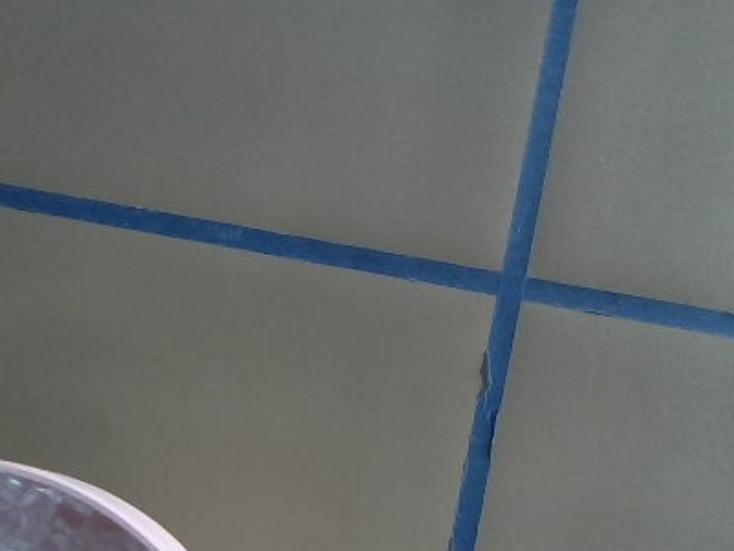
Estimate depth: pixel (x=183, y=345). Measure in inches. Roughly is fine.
14in, roughly.
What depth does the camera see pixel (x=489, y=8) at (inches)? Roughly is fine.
It's 15in away.
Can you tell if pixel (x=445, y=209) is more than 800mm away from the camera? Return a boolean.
false
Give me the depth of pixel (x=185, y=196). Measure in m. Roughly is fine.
0.37m from the camera.
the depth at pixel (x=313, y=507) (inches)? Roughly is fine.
14in from the camera.
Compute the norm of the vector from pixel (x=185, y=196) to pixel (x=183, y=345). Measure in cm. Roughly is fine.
About 6cm, straight-line.
